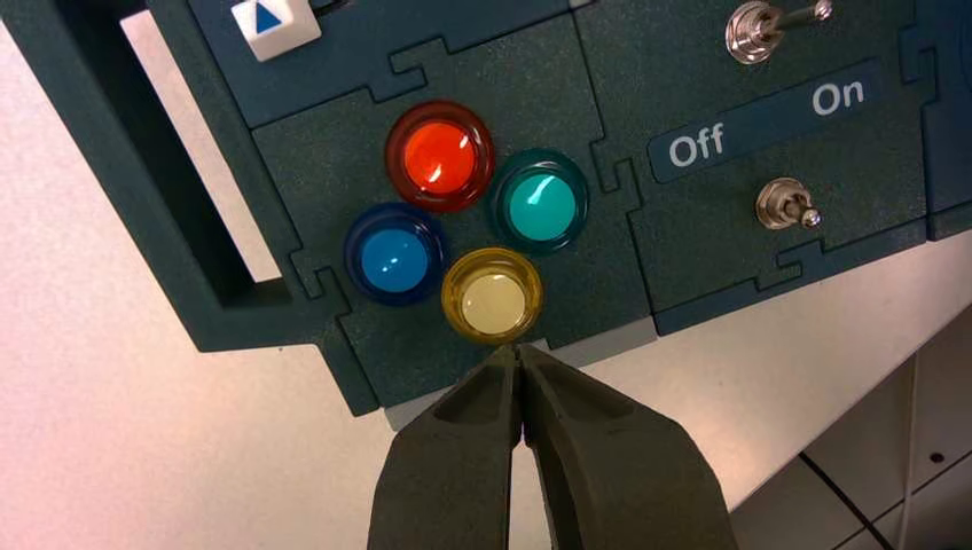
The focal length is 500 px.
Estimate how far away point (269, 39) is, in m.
0.129
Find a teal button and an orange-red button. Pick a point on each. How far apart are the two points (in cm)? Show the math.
Teal button: pixel (541, 201), depth ≈ 14.9 cm
Orange-red button: pixel (440, 154), depth ≈ 14.3 cm
Gap across the image ≈ 3.2 cm
Depth gap = 14.9 - 14.3 = 0.6 cm
Distance = sqrt(gap across the image^2 + depth gap^2) = sqrt(3.2^2 + 0.6^2) = 3.3 cm
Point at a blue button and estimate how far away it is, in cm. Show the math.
Location: (393, 251)
Edges: (361, 261), (428, 261)
Apparent span = 428 - 361 = 67 px
Actual span ≈ 2.0 cm
Depth = focal length * actual span / apparent span = 500 * 2.0 / 67 = 14.9 cm
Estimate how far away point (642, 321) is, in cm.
17.3
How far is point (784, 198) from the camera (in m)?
0.156
